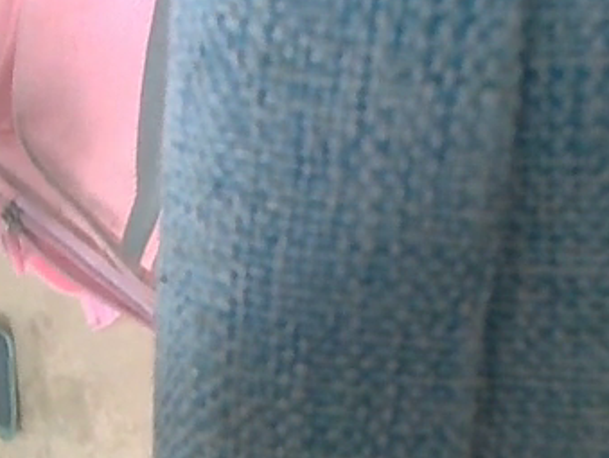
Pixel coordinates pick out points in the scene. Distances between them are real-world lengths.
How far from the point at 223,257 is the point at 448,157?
19 millimetres

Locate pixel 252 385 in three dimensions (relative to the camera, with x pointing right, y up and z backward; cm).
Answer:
(-0.4, -1.2, -5.4)

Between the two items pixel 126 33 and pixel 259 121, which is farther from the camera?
pixel 126 33

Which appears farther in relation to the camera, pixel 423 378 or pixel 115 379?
pixel 115 379

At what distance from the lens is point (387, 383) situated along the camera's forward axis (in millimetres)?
54

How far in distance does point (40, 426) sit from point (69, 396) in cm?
5.4

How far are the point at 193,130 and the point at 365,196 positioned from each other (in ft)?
0.05

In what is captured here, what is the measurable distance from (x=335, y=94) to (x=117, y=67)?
0.18 meters

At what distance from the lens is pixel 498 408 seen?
2.19 inches

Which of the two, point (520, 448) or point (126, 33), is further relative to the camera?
point (126, 33)

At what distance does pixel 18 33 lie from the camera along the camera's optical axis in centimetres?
25.8

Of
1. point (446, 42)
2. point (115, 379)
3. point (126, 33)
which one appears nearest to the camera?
point (446, 42)

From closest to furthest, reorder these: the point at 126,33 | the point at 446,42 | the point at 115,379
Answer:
the point at 446,42 → the point at 126,33 → the point at 115,379

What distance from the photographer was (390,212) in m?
0.05

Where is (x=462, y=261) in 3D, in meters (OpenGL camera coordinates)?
(0.012, -0.003, -0.054)

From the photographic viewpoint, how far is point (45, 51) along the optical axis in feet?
0.81

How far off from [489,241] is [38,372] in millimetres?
443

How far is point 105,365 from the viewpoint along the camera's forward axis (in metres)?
0.39

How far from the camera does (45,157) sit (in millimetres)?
250

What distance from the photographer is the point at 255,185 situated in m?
0.05

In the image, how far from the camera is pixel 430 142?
0.173 ft

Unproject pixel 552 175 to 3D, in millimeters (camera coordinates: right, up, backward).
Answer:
(19, 4, -54)
